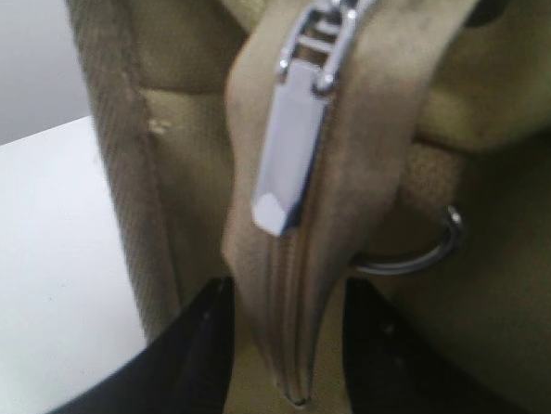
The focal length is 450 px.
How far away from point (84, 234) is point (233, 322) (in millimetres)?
184

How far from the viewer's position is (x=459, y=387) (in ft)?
0.24

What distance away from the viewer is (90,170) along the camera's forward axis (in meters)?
0.33

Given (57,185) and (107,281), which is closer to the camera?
(107,281)

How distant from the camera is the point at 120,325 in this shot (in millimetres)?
218

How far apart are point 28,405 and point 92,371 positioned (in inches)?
0.99

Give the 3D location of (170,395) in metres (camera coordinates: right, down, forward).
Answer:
(-0.016, 0.028, 0.070)

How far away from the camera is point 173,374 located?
7.6 centimetres

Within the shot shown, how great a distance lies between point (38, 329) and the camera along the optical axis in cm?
21.3

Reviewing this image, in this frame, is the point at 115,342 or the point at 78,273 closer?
the point at 115,342

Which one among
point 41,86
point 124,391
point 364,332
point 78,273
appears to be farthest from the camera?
point 41,86

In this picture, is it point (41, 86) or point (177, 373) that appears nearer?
point (177, 373)

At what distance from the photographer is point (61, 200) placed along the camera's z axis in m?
0.29

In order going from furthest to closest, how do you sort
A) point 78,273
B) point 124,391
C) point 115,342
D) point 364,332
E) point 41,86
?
point 41,86
point 78,273
point 115,342
point 364,332
point 124,391

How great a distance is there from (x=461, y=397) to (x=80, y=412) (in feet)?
0.18

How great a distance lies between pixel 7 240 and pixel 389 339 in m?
0.24

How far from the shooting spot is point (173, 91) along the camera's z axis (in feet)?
0.34

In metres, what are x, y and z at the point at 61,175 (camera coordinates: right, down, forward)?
(-0.148, -0.022, 0.319)

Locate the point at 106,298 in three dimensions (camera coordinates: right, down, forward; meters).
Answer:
(-0.084, 0.045, 0.231)

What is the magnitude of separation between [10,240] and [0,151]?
4.45 inches

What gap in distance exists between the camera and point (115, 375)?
7.6 cm

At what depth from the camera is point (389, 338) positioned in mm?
88
